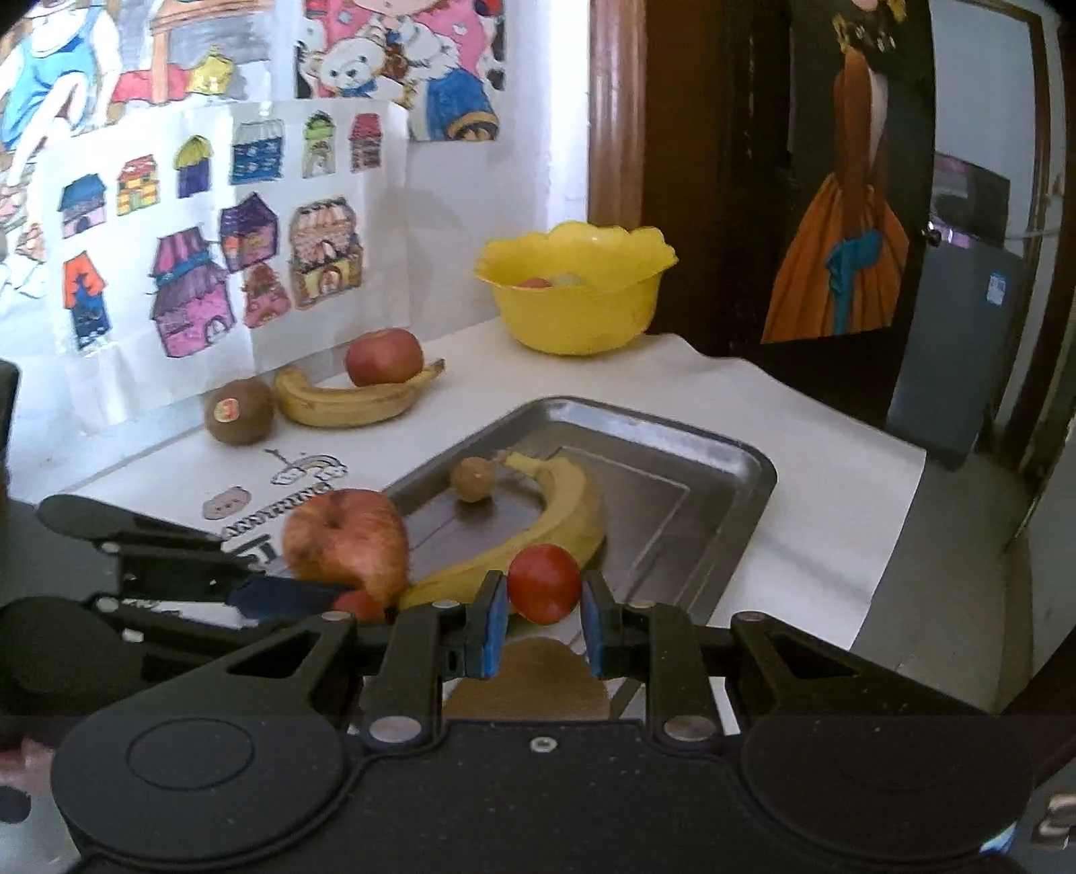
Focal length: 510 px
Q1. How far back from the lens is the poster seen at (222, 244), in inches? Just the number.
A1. 13.6

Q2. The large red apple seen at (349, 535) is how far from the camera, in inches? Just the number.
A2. 8.4

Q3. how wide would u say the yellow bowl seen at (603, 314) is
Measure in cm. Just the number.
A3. 16.3

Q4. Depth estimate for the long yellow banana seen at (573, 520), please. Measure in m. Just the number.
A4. 0.260

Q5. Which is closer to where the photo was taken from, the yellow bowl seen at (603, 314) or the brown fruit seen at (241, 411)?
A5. brown fruit

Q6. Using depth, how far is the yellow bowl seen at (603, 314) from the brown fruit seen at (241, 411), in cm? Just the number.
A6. 33.7

